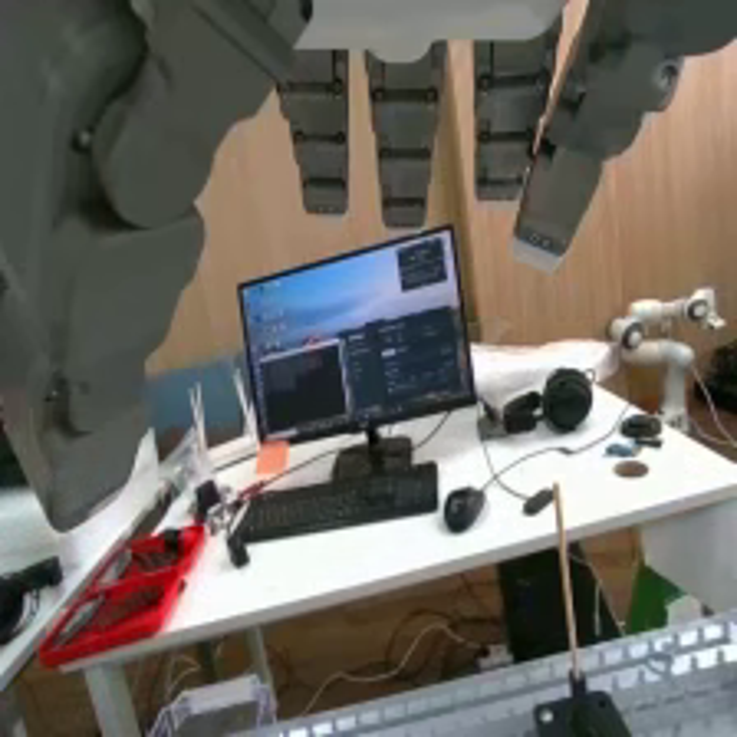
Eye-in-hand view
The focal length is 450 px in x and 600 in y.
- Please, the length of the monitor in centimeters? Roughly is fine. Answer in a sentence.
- The physical length of the monitor comes to roughly 53cm.
